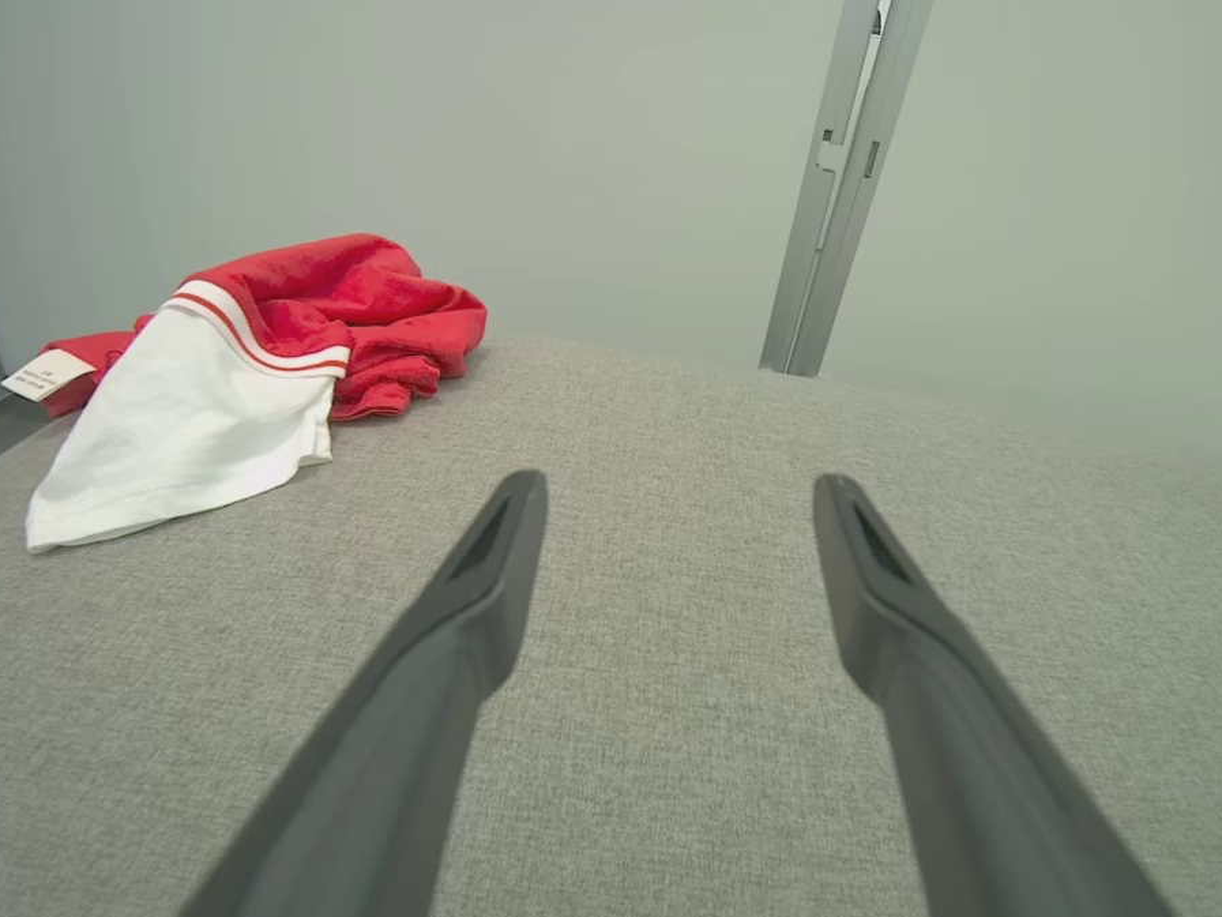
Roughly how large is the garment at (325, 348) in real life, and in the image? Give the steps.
Actual span ≈ 21.8 cm
Endpoints: (66, 441), (474, 296)
Span in the image = √((474 - 66)² + (441 - 296)²) = 433 px
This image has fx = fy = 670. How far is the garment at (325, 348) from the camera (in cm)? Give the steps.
Depth = focal length · actual span / span in the image = 670 · 21.8 / 433 = 33.7 cm
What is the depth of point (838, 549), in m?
0.092
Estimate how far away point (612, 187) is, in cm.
69.9
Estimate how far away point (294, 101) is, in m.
0.669
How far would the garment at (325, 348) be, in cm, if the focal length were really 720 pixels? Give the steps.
Depth = focal length · actual span / span in the image = 720 · 21.8 / 433 = 36.2 cm
